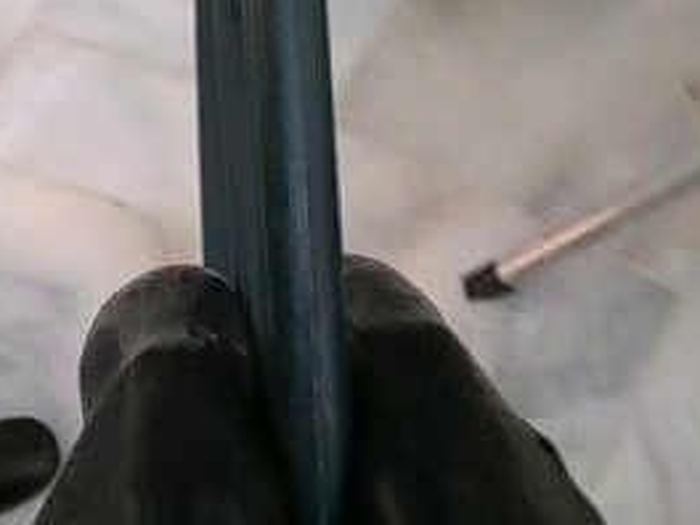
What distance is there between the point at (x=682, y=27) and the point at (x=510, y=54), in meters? 0.164 m or so.
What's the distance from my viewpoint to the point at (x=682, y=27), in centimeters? The point at (x=682, y=27) sits about 105.1 cm away.
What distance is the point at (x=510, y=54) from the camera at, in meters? The camera is 1.017 m from the point at (x=510, y=54).
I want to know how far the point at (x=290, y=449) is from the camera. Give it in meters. That's 0.068 m.
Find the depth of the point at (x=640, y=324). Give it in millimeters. It's about 911 mm away.
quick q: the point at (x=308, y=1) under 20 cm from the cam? yep
